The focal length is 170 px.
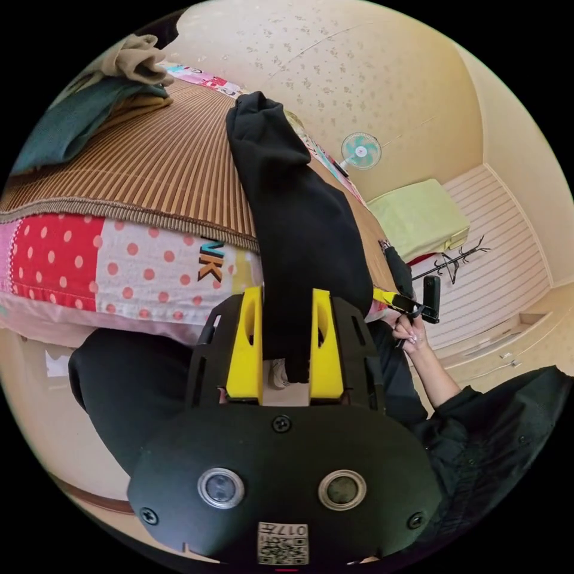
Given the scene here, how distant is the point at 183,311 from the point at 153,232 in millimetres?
79

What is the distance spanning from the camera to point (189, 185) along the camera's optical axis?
0.150 meters

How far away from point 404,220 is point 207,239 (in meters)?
2.475

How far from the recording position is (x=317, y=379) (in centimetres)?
6.7

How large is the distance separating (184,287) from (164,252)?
3.8 cm

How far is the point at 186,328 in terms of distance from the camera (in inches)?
6.19

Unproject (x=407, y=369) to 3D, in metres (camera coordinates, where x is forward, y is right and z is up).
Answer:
(0.412, 0.357, -0.232)

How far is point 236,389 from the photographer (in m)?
0.061

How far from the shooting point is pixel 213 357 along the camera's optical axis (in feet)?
0.238

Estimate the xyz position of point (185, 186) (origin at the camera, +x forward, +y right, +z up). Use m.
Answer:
(0.145, -0.119, 0.121)

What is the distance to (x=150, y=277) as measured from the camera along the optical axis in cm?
11.7

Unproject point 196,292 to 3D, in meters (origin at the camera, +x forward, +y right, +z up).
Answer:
(0.150, -0.092, 0.002)

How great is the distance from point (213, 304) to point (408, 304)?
399mm

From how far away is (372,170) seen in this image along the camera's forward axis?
5.274ft

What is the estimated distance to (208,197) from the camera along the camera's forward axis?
16.4cm

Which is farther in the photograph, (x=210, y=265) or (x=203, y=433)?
(x=210, y=265)

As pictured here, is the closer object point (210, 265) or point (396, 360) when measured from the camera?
point (210, 265)

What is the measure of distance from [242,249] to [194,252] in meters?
0.055

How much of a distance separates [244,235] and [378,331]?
49.0 cm

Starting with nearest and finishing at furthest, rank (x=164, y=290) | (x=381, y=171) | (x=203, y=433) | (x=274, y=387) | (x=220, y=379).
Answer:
(x=203, y=433) → (x=220, y=379) → (x=164, y=290) → (x=274, y=387) → (x=381, y=171)

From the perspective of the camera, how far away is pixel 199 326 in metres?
0.164

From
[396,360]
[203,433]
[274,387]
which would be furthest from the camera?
[274,387]
